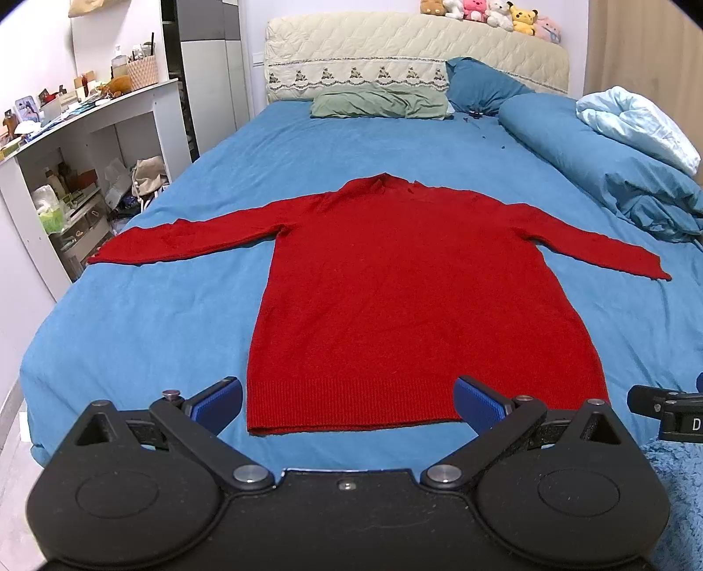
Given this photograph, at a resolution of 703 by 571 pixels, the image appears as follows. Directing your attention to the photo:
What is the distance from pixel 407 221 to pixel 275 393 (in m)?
0.379

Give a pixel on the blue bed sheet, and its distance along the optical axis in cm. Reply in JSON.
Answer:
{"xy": [144, 316], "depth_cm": 40.5}

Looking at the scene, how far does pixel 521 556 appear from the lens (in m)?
0.038

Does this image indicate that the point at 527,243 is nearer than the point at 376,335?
No

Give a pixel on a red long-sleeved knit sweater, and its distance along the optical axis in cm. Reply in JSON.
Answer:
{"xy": [408, 290], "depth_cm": 42.6}

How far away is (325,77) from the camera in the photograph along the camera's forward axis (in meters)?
1.420

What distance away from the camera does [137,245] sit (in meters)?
0.515

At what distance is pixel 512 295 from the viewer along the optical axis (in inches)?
16.40

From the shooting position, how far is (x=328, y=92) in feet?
4.193

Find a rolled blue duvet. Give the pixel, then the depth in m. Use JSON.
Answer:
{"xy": [615, 163], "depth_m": 0.580}

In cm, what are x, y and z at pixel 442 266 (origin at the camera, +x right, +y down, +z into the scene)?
(13.4, -6.3, 46.1)

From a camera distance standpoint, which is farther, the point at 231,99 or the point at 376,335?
the point at 231,99

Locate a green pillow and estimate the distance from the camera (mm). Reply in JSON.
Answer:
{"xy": [378, 102], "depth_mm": 1204}

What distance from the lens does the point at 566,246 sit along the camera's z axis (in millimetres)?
512

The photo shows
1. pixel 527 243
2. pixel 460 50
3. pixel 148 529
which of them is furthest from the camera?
pixel 460 50

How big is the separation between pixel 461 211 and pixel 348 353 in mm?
396

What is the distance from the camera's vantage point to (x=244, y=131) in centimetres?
106.9

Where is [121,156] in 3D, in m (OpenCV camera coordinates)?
(-0.900, -0.613, 0.981)

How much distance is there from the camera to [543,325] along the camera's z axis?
376mm

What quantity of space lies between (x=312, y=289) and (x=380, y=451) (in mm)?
229

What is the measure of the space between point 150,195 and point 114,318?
82.6 cm
